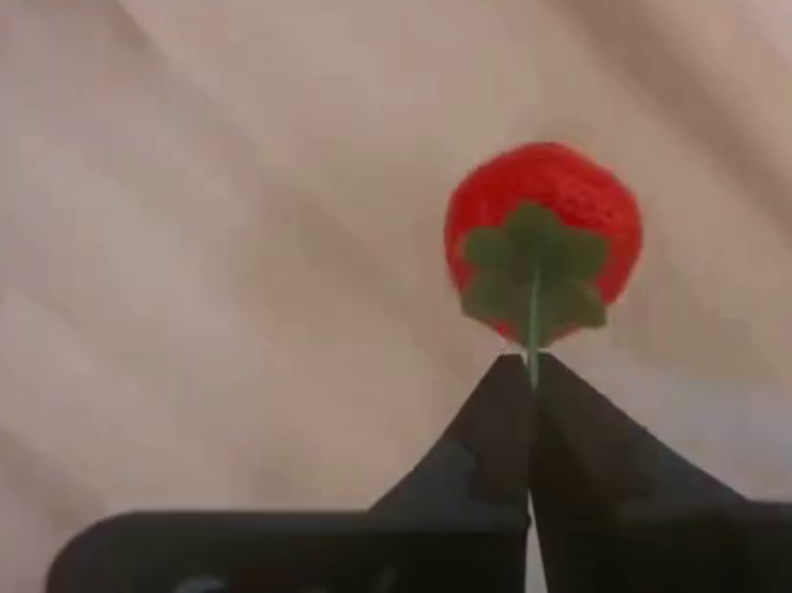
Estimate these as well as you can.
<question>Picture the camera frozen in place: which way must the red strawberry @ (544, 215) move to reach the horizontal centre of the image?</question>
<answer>left</answer>
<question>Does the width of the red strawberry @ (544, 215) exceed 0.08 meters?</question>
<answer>no</answer>
